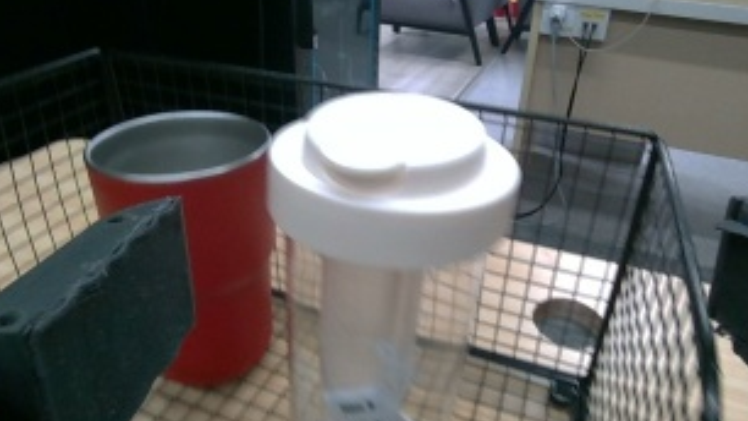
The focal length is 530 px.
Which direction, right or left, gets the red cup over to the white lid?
Right
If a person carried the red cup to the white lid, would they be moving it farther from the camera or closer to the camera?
Closer
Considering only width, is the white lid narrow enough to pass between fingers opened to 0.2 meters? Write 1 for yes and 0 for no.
1
